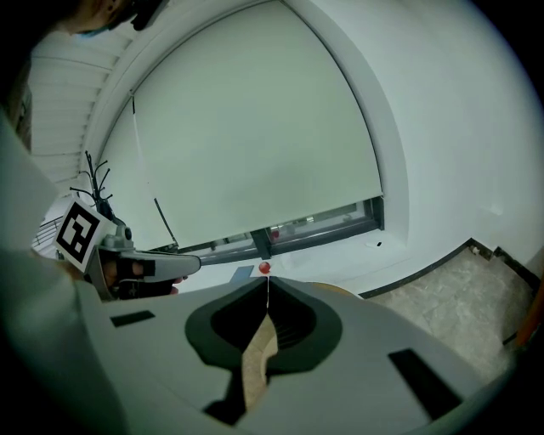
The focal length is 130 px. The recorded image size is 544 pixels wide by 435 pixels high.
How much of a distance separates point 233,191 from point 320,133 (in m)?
0.618

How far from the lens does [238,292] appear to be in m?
0.072

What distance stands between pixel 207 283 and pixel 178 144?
1.111 metres

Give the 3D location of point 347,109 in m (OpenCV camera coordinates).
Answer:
(0.429, -0.597, 0.531)

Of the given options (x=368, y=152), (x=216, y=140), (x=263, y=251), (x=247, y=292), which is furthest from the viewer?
(x=263, y=251)

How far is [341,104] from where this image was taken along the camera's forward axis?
53.0 cm

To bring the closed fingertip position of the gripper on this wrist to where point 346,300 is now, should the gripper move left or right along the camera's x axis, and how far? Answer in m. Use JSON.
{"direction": "right", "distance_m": 0.046}

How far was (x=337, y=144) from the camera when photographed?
61.0 centimetres

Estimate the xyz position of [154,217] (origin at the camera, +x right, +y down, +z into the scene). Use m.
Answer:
(-1.177, 0.018, 1.051)

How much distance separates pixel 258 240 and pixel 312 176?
0.581 meters

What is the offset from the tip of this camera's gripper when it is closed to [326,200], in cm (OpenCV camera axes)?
(34.0, -14.2, 61.2)

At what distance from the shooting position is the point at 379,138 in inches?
20.03

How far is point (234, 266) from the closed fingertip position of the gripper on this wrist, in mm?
1065

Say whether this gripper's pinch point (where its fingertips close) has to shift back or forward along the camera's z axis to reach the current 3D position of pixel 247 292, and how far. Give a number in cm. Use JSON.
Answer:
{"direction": "back", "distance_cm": 3.1}

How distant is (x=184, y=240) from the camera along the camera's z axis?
1.042 metres

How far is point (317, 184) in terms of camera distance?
27.54 inches

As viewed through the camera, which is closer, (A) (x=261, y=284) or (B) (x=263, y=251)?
(A) (x=261, y=284)

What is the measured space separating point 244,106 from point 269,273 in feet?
3.489

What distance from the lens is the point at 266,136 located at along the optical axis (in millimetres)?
662

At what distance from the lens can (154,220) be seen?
106.1cm

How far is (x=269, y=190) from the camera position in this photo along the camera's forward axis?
0.761 meters

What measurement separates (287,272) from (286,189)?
1.700 ft

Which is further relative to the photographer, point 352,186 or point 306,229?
point 306,229

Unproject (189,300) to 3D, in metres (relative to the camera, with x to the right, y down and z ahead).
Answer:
(-0.043, 0.046, 0.056)

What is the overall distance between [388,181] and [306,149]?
51.4 centimetres

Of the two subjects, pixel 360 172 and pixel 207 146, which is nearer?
pixel 360 172

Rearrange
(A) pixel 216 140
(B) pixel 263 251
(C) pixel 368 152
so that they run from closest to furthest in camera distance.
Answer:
(C) pixel 368 152, (A) pixel 216 140, (B) pixel 263 251
